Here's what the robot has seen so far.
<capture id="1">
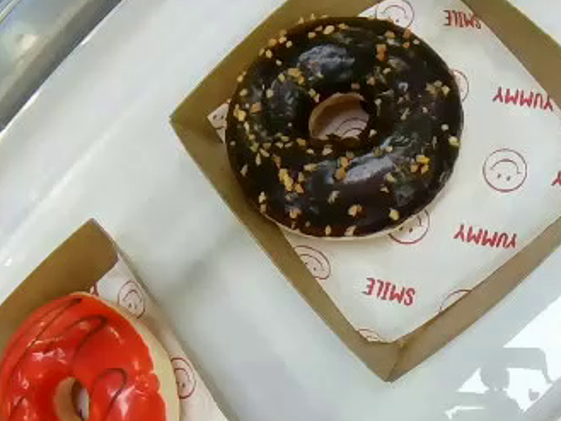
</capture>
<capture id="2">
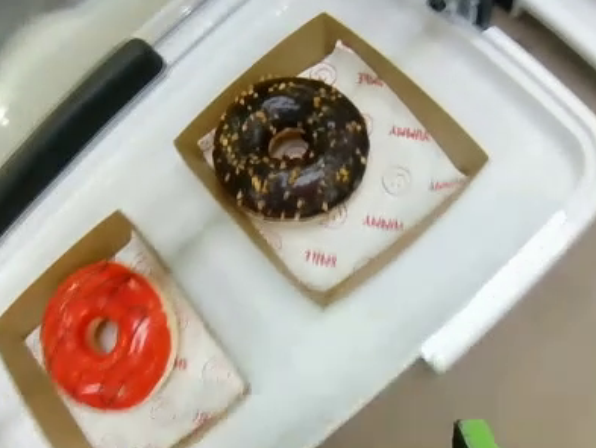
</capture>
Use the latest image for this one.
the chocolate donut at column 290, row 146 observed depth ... 32.6 cm.
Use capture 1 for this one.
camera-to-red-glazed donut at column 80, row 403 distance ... 25.0 cm.
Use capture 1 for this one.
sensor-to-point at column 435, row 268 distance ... 23.1 cm.
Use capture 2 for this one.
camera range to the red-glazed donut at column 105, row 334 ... 31.9 cm.
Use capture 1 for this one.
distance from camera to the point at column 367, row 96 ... 22.7 cm.
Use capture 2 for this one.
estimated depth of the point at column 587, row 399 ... 29.4 cm.
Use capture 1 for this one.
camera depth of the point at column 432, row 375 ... 22.5 cm.
